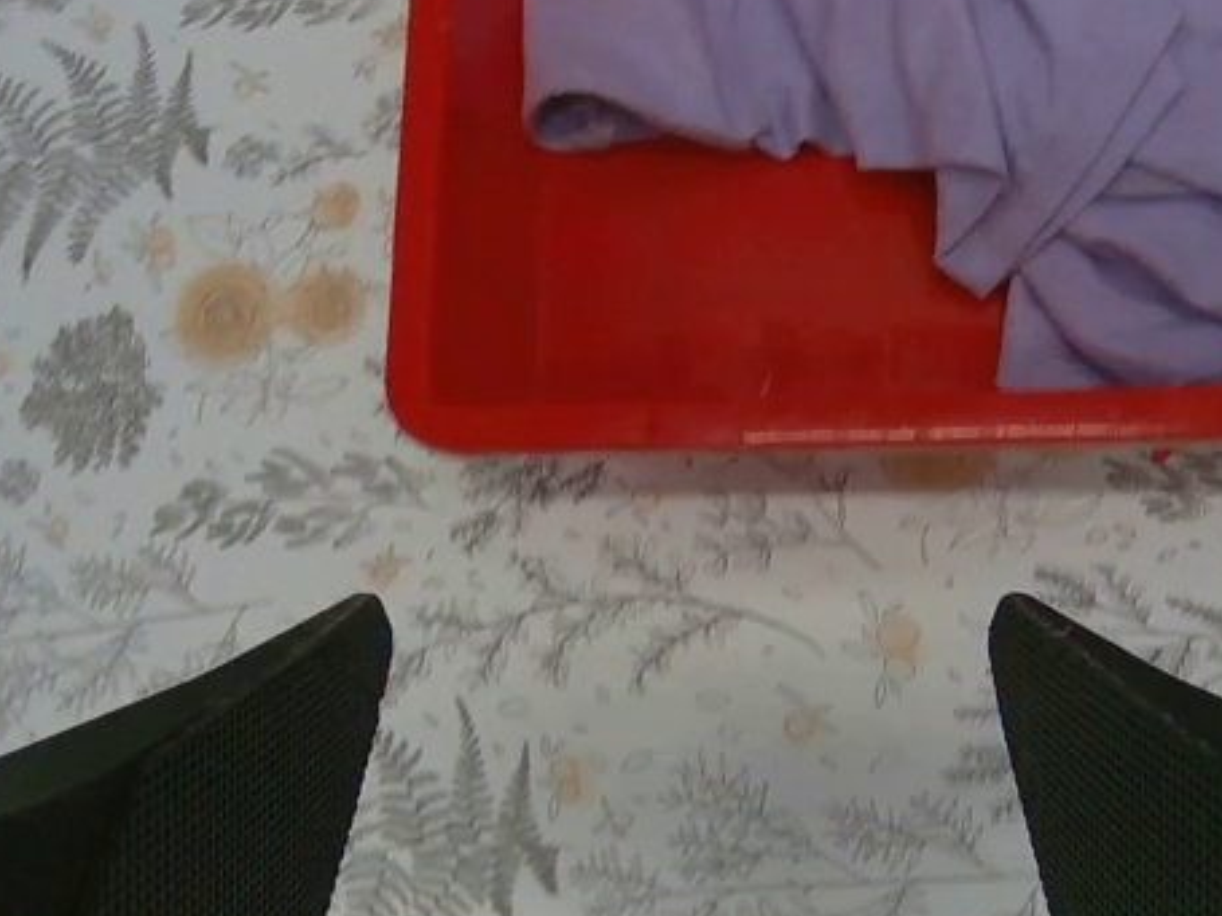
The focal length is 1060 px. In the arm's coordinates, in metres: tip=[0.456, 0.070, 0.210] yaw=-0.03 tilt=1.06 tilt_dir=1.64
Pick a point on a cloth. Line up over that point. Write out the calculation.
Cloth: pixel (1217, 81)
Going straight down, the gripper lands at: (796, 653)
Error right in the picture ≈ 0.124 m
Error up in the picture ≈ 0.157 m
Picture right, in the arm's axes = (cos(yaw), sin(yaw)) = (cos(-0.03), sin(-0.03)) = (1.000, -0.030)
Picture up, in the arm's axes = (-sin(yaw), cos(yaw)) = (0.030, 1.000)
Move = error right × picture right + error up × picture up = 0.124 × (1.000, -0.030) + 0.157 × (0.030, 1.000) = (0.129, 0.153) m
Goal = tip + move = (0.456, 0.070) + (0.129, 0.153) = (0.585, 0.223) m
Distance to move = √(0.129² + 0.153²) = 0.200 m
Lined up before the move (within 0.02 m)? 0.200 ≥ 0.02, so no
